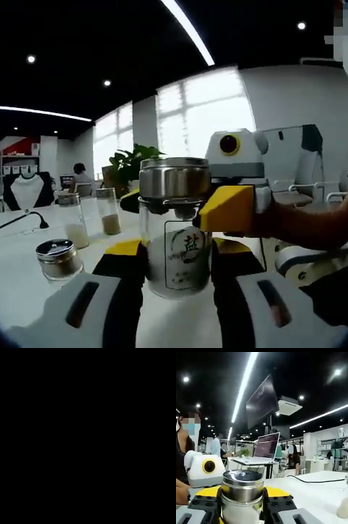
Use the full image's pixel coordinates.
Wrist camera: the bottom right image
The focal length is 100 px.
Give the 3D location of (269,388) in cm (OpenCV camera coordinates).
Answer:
(7.9, -41.0, 73.8)

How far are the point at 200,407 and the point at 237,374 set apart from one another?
8.628 feet

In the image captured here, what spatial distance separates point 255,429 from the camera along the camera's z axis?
578.1cm

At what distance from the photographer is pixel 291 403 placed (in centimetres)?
295.1

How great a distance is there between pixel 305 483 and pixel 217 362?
8.989ft

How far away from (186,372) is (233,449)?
3.93m

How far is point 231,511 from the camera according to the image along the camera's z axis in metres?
0.08

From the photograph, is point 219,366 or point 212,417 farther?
point 212,417

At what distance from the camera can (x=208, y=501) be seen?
0.06 m

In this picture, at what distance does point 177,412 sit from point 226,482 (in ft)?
18.41

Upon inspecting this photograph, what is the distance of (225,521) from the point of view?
3.07 inches

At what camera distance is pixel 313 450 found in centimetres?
514.3

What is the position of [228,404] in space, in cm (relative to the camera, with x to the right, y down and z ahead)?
(-134.7, -140.5, 375.0)

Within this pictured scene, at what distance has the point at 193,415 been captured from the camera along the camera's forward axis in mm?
595

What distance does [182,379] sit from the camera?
1.85 meters

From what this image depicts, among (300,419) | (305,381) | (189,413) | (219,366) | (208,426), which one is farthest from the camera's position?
(208,426)

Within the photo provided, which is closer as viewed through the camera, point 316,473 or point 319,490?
point 319,490
